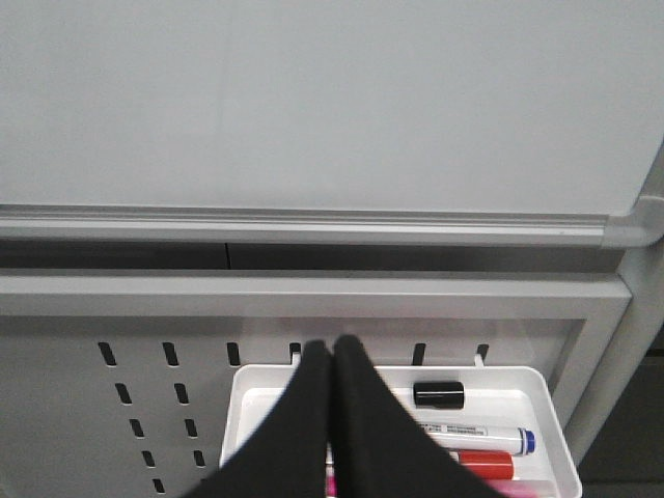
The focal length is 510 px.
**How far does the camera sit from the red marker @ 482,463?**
About 30.8 centimeters

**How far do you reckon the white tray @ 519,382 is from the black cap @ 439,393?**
About 5.5 centimeters

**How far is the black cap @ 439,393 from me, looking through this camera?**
About 33.9 centimeters

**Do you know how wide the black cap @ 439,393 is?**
About 1.8 centimeters

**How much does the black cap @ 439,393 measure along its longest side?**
About 3.3 centimeters

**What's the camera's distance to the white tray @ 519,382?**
About 34.3 centimeters

